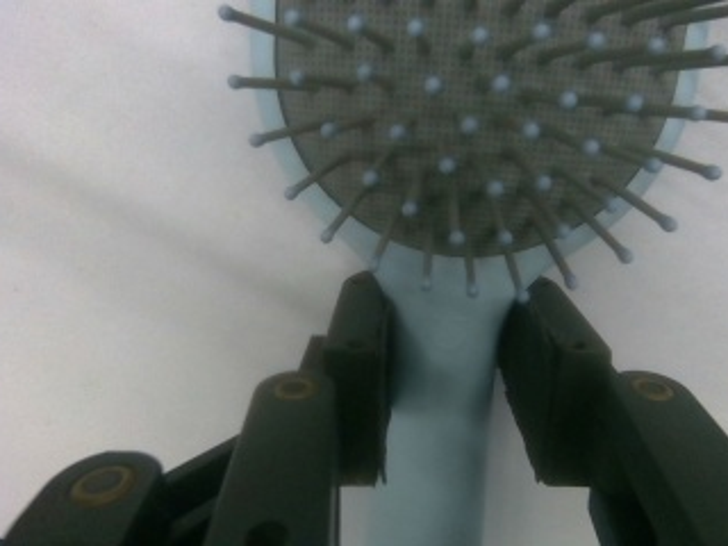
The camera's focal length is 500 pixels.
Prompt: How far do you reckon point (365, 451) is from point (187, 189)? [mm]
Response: around 63 mm

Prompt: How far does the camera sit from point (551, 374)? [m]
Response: around 0.070 m

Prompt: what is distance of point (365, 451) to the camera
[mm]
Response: around 74 mm

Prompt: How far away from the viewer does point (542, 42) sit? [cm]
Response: around 6.8 cm

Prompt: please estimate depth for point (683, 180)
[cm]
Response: around 9.4 cm

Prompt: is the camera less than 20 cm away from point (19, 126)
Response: yes

